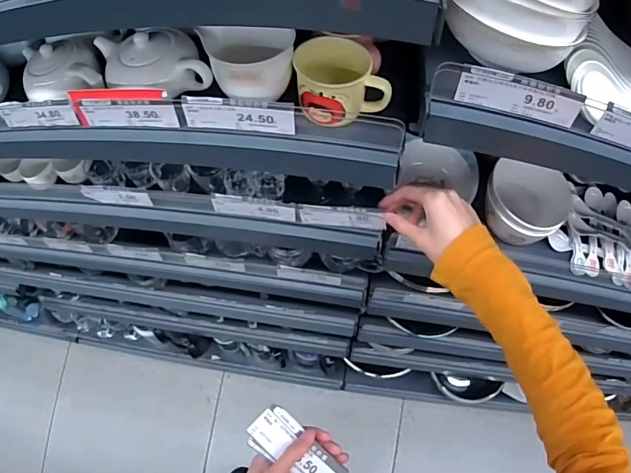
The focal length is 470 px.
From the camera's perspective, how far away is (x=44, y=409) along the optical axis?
142.0 centimetres

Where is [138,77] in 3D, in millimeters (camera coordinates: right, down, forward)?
(-162, -157, 410)

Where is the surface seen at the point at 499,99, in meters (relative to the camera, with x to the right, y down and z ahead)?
(0.142, -0.109, 0.335)

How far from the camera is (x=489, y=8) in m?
0.297

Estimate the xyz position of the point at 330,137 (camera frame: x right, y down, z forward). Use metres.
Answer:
(0.014, -0.090, 0.422)

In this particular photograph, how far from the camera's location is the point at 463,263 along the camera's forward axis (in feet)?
1.462

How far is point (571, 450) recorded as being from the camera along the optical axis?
1.165 feet

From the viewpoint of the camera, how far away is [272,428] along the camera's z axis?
1.392 feet

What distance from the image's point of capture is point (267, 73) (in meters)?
0.377

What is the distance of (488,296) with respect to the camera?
0.426 m

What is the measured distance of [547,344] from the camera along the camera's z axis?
0.391 m

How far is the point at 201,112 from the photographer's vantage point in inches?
16.09
